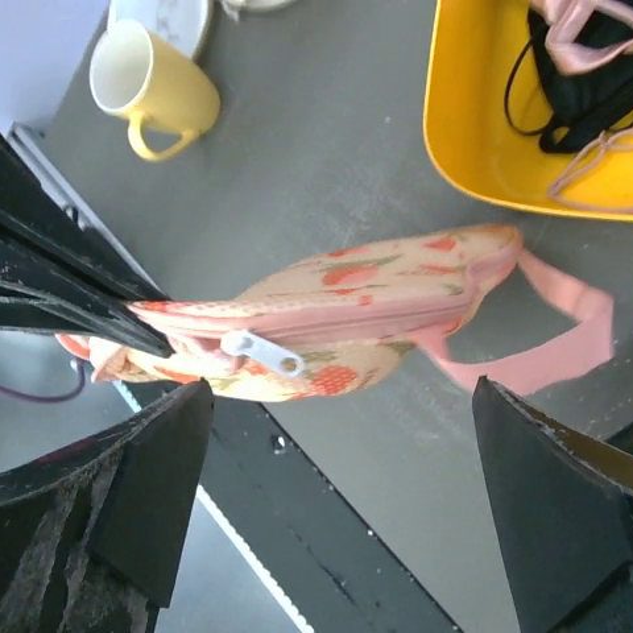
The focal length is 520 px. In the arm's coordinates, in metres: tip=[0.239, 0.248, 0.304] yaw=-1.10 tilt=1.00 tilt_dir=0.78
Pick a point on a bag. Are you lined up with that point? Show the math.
Bag: pixel (356, 309)
Spot straight below the gripper: (500, 364)
Gap right in the image ≈ -0.005 m
Gap up in the image ≈ 0.025 m
Image right, in the arm's axes = (cos(yaw), sin(yaw)) = (cos(-1.10), sin(-1.10)) = (0.454, -0.891)
Image up, in the arm's axes = (-sin(yaw), cos(yaw)) = (0.891, 0.454)
Move = gap right * image right + gap up * image up = -0.005 * (0.454, -0.891) + 0.025 * (0.891, 0.454) = (0.020, 0.016) m
Goal = tip + move = (0.239, 0.248) + (0.020, 0.016) = (0.259, 0.264) m
Length of the move = sqrt(0.020^2 + 0.016^2) = 0.026 m
Lined up (within 0.02 m)? 0.026 >= 0.02, so no
